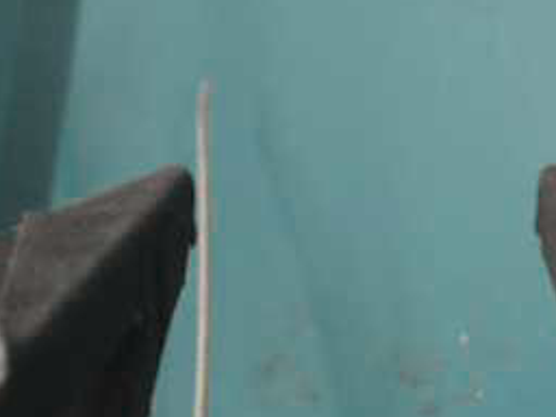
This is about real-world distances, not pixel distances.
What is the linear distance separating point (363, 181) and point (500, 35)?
0.191 ft

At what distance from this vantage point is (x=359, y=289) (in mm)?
327

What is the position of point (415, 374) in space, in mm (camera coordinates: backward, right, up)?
(-315, 31, -37)

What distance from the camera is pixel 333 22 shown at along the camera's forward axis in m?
0.371

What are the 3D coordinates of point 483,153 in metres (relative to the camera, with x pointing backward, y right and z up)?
(-0.347, 0.051, 0.014)

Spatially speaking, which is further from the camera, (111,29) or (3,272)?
(111,29)

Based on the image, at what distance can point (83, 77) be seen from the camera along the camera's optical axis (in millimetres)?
365

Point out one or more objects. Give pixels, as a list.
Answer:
- wire (203, 324)

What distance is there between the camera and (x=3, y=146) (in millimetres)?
354

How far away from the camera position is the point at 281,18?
373 millimetres

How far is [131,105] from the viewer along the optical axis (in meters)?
0.360

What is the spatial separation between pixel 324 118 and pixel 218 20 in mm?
43

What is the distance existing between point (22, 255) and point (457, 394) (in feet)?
0.709

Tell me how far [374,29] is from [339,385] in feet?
0.338

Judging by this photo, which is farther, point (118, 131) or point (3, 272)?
point (118, 131)

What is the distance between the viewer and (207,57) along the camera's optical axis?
36.7 cm

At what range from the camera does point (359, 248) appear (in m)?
0.334
